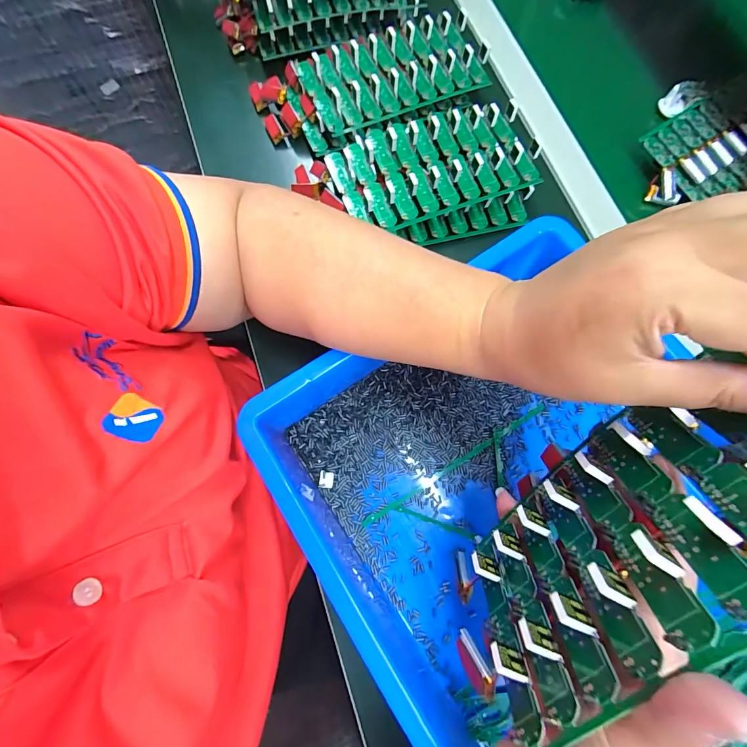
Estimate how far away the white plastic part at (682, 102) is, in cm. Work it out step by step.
Edges: (660, 114), (704, 83)
Physical size ≈ 6.0 cm
Size in the image = sqrt((704 - 660)^2 + (114 - 83)^2) = 54 px
Focal length ≈ 380 px
Distance from the camera = focal length * physical size / size in the image = 380 * 6.0 / 54 = 42.2 cm
